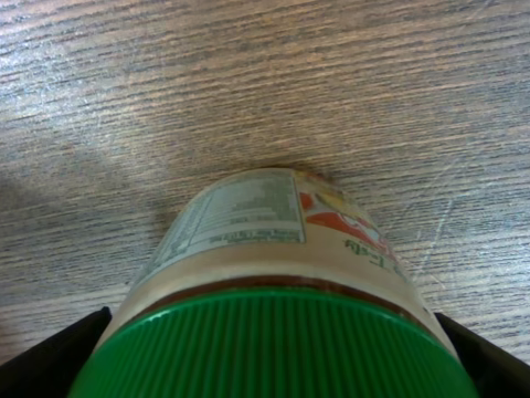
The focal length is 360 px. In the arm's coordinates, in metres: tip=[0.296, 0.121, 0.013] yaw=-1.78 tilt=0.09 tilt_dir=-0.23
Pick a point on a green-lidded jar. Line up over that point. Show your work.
Green-lidded jar: at (273, 310)
Going straight down, the gripper lands at: (267, 278)
Error right in the image ~ 0.001 m
Error up in the image ~ 0.031 m (measured in the arm's xy plane; from this camera angle, the point appears below the landing spot)
Image right, in the arm's axes = (cos(yaw), sin(yaw)) = (cos(-1.78), sin(-1.78)) = (-0.208, -0.978)
Image up, in the arm's axes = (-sin(yaw), cos(yaw)) = (0.978, -0.208)
Move = error right * image right + error up * image up = 0.001 * (-0.208, -0.978) + 0.031 * (0.978, -0.208) = (0.030, -0.007) m
Goal = tip + move = (0.296, 0.121) + (0.030, -0.007) = (0.326, 0.114) m
Length of the move = sqrt(0.030**2 + (-0.007)**2) = 0.031 m
Lined up to begin with (within 0.02 m)? 0.031 >= 0.02, so no
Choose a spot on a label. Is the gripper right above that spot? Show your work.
Label: at (245, 211)
Going straight down, the gripper lands at: (267, 278)
Error right in the image ~ -0.006 m
Error up in the image ~ 0.036 m
Image right, in the arm's axes = (cos(yaw), sin(yaw)) = (cos(-1.78), sin(-1.78)) = (-0.208, -0.978)
Image up, in the arm's axes = (-sin(yaw), cos(yaw)) = (0.978, -0.208)
Move = error right * image right + error up * image up = -0.006 * (-0.208, -0.978) + 0.036 * (0.978, -0.208) = (0.036, -0.002) m
Goal = tip + move = (0.296, 0.121) + (0.036, -0.002) = (0.332, 0.119) m
Length of the move = sqrt(0.036**2 + (-0.002)**2) = 0.036 m
Lined up (within 0.02 m)? 0.036 >= 0.02, so no
